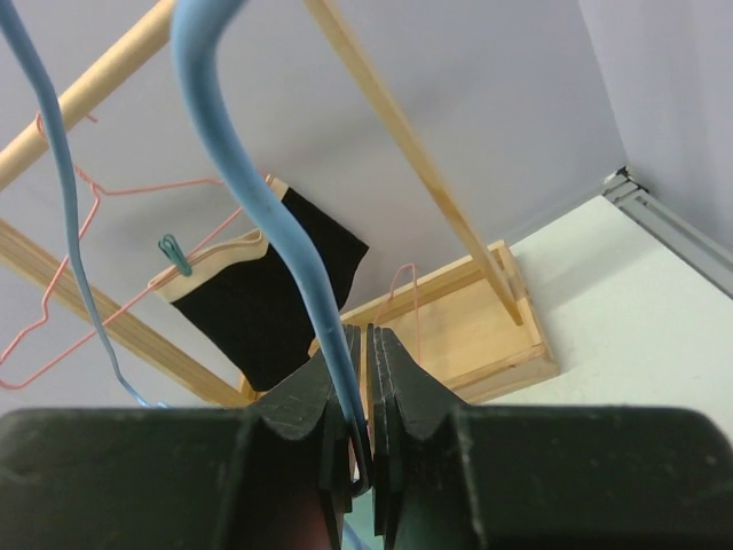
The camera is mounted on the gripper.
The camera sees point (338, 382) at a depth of 4 inches.
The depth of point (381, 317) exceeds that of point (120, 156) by 6 inches.
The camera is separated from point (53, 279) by 24 inches.
